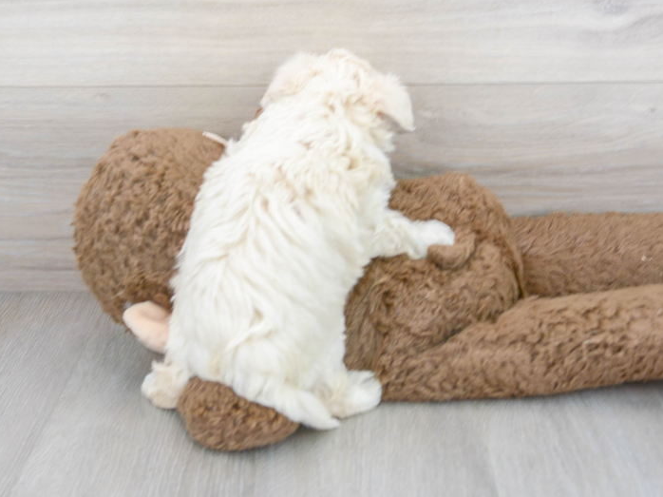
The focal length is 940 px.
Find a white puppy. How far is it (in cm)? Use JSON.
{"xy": [293, 244], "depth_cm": 66.2}
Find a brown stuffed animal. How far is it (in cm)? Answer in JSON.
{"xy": [462, 295], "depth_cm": 72.6}
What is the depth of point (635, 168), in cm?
83.8
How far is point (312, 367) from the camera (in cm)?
68.5
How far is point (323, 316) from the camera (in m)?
0.684
